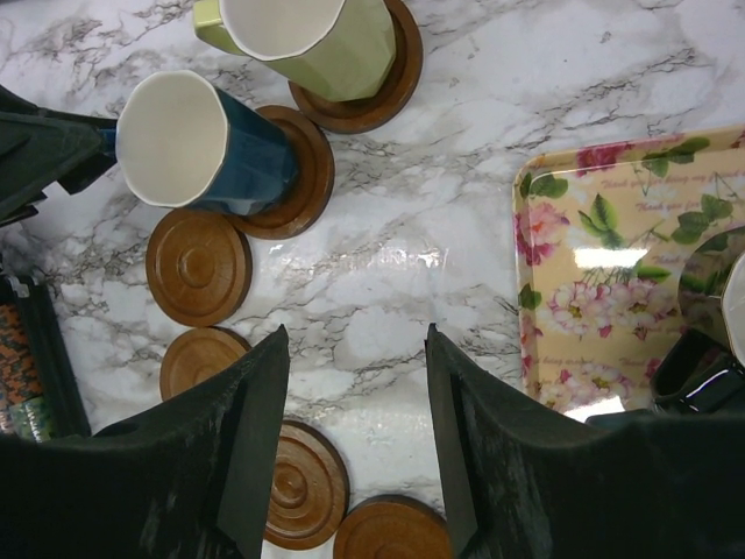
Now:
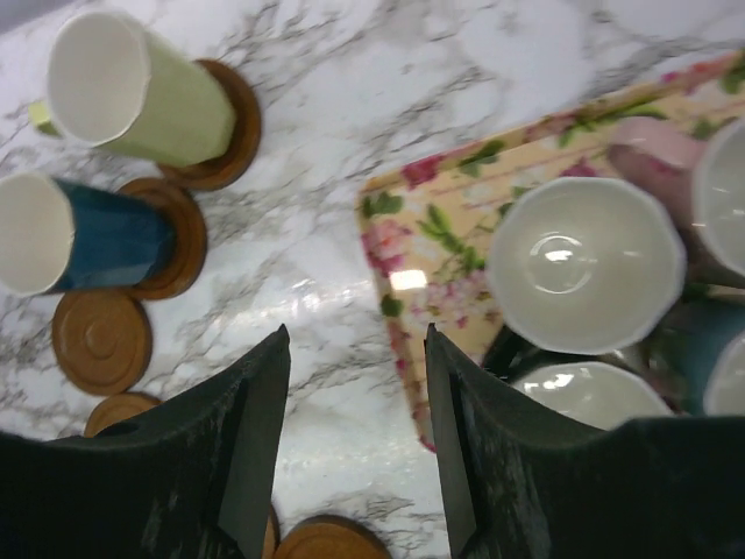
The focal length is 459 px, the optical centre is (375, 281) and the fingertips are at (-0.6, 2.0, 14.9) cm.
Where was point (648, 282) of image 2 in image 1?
out of view
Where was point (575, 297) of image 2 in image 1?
out of view
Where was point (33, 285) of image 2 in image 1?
[167, 198]
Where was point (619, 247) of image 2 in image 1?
out of view
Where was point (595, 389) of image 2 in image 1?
out of view
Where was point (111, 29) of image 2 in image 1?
out of view
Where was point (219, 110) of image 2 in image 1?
[387, 45]
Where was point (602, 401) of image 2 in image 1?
out of view
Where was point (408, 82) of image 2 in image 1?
[604, 52]
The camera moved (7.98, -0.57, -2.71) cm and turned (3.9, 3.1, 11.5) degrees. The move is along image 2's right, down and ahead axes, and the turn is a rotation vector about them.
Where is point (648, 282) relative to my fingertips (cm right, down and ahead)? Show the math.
Match in image 1: out of view, so can't triangulate
Depth by eye ≈ 20.1 cm
Right of the camera ≈ 12.1 cm
Down from the camera ≈ 0.0 cm
Offset = (right, down, depth) - fingertips = (12.1, 0.0, 20.1) - (-0.6, 2.0, 14.9) = (12.7, -2.0, 5.2) cm
Would closing now pinch that exact spot? no
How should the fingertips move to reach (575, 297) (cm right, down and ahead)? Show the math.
Match in image 1: out of view, so can't triangulate
Depth by eye ≈ 21.9 cm
Right of the camera = (x - centre x) · depth / focal length = (575 - 375) · 21.9 / 459 = 9.5 cm
Down from the camera = (y - centre y) · depth / focal length = (297 - 281) · 21.9 / 459 = 0.8 cm
Offset = (right, down, depth) - fingertips = (9.5, 0.8, 21.9) - (-0.6, 2.0, 14.9) = (10.1, -1.2, 7.0) cm
Would closing now pinch that exact spot? no
